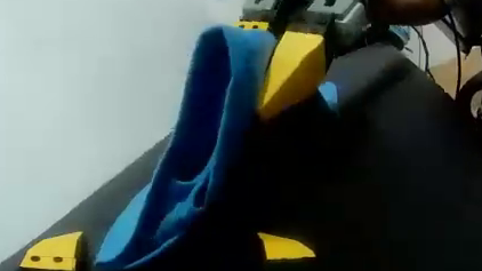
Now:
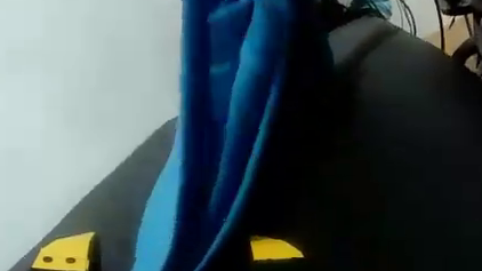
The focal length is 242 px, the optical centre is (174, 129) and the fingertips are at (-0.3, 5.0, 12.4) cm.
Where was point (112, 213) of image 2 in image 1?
[104, 215]
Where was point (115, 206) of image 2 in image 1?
[110, 212]
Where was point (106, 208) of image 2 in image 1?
[99, 211]
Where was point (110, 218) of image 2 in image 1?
[101, 220]
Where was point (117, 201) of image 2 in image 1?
[112, 208]
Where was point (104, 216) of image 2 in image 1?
[95, 218]
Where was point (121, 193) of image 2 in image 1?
[117, 200]
